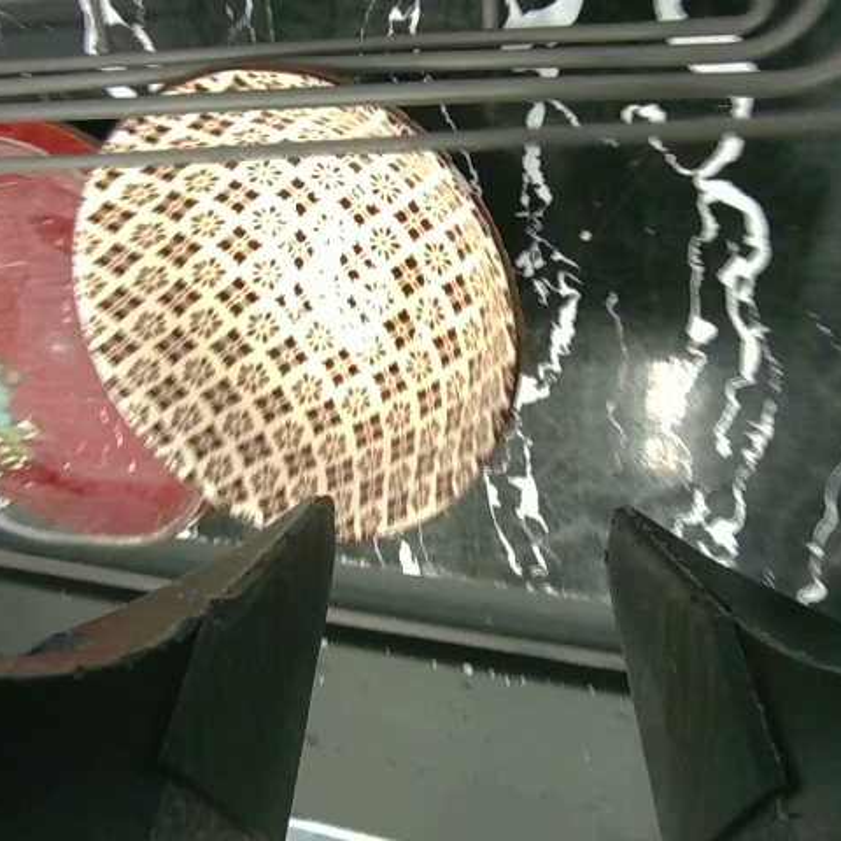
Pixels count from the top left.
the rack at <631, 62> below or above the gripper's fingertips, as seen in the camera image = above
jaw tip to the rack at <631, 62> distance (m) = 0.124
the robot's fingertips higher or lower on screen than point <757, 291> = lower
